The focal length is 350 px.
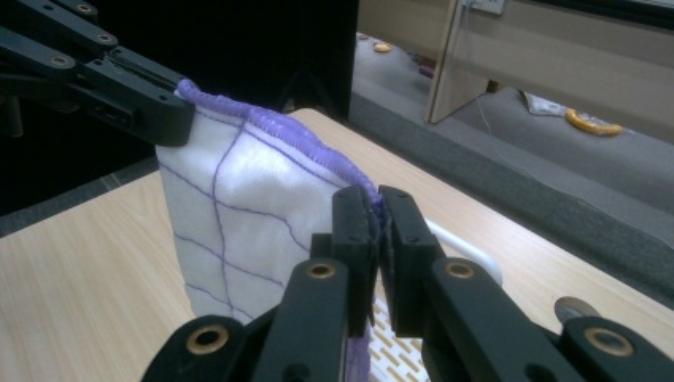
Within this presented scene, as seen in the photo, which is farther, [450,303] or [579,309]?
[579,309]

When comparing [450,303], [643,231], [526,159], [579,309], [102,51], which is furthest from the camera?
[526,159]

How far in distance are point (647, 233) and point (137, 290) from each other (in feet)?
5.420

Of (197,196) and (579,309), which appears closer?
(197,196)

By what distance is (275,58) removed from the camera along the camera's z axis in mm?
1385

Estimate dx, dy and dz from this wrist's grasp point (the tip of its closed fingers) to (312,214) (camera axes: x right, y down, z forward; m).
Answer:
(-0.018, 0.002, 0.017)

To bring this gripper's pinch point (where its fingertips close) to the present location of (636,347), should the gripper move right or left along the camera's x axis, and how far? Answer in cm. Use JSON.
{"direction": "right", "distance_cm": 3.6}

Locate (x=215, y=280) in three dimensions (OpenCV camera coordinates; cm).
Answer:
(-6.4, 4.7, 18.1)

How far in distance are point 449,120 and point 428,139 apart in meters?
0.225

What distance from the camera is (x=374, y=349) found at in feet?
1.087

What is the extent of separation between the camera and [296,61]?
4.818 feet

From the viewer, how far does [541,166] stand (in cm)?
156.0

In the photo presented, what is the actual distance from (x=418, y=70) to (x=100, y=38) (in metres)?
2.314

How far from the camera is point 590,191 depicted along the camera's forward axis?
1.446m

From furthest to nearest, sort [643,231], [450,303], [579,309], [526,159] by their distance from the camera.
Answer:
[526,159] → [643,231] → [579,309] → [450,303]

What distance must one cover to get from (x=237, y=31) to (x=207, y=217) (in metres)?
1.219

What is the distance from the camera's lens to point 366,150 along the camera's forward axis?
1.927ft

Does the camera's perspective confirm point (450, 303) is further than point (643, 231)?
No

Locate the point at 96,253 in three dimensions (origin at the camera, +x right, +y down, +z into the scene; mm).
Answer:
(-294, 77, 420)

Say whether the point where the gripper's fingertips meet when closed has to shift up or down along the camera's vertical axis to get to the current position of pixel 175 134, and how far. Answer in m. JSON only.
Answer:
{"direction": "up", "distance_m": 0.031}

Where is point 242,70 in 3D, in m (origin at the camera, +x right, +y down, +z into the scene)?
(-0.356, -0.454, 1.306)

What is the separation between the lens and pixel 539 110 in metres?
1.858

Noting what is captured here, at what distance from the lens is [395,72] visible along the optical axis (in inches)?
87.50

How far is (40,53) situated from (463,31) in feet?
5.187

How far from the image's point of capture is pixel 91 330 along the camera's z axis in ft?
1.151

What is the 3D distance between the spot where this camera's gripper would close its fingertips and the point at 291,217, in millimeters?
34

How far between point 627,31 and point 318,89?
1.096 metres
